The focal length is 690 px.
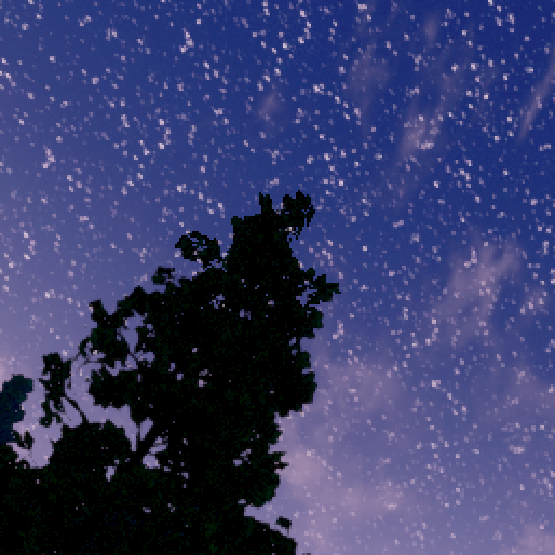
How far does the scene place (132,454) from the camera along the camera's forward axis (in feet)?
95.0

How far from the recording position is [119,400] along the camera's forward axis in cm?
2860

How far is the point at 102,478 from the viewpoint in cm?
2448

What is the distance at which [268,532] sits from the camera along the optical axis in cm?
3208
